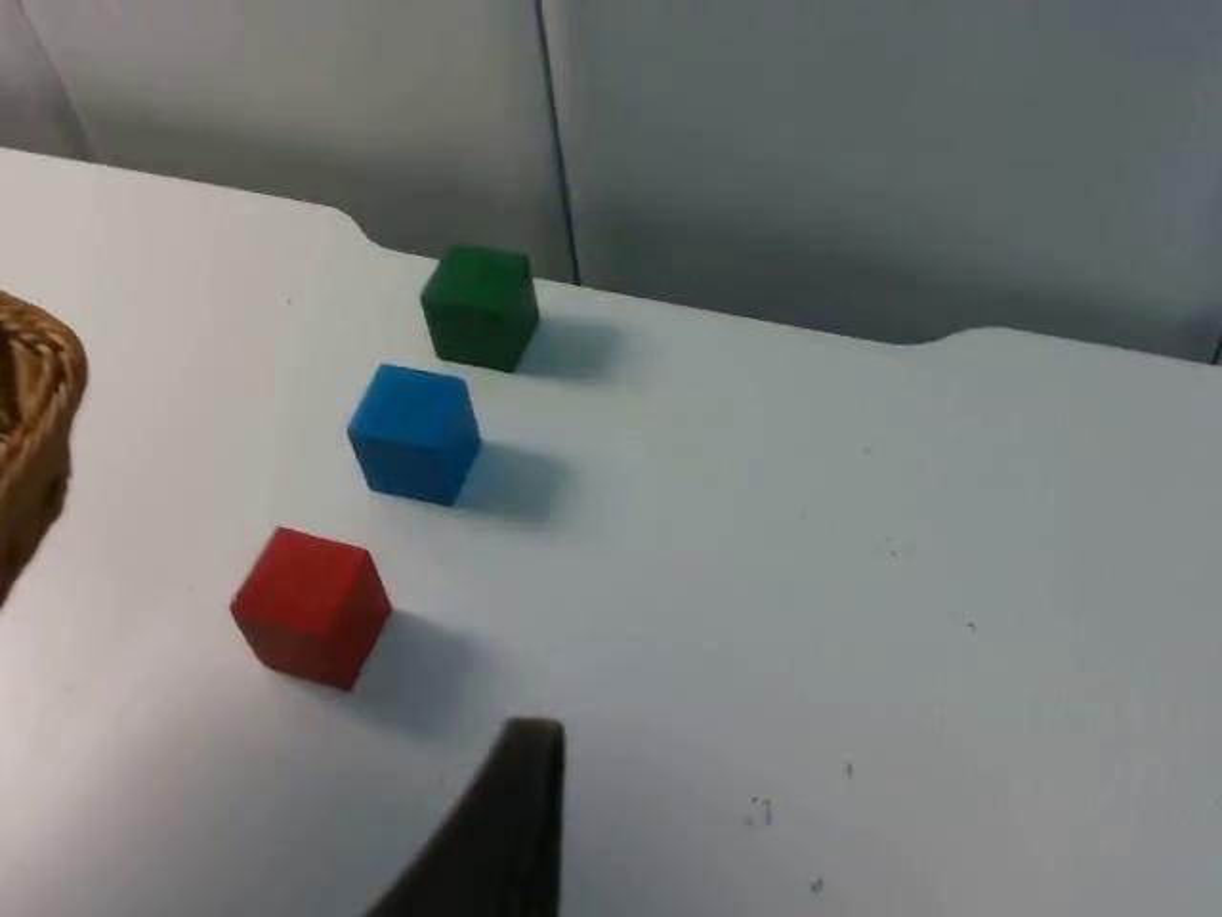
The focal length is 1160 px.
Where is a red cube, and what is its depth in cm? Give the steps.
Pixel: (312, 606)
Endpoints: (249, 574), (377, 638)
Span in pixels = √((377 − 249)² + (638 − 574)²) = 143 px
True span ≈ 6.8 cm
Depth = focal length × true span / span in pixels = 1160 × 6.8 / 143 = 55.2 cm
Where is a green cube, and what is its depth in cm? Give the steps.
Pixel: (482, 310)
Endpoints: (471, 363), (490, 248)
Span in pixels = √((490 − 471)² + (363 − 248)²) = 117 px
True span ≈ 6.8 cm
Depth = focal length × true span / span in pixels = 1160 × 6.8 / 117 = 67.4 cm
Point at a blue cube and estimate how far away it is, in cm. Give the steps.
Pixel: (413, 434)
Endpoints: (402, 495), (427, 371)
Span in pixels = √((427 − 402)² + (495 − 371)²) = 126 px
True span ≈ 6.8 cm
Depth = focal length × true span / span in pixels = 1160 × 6.8 / 126 = 62.6 cm
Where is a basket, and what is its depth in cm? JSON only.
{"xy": [44, 371], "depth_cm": 40.5}
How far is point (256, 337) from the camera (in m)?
0.721
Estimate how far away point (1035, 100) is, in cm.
60.8
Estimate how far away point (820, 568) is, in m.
0.585
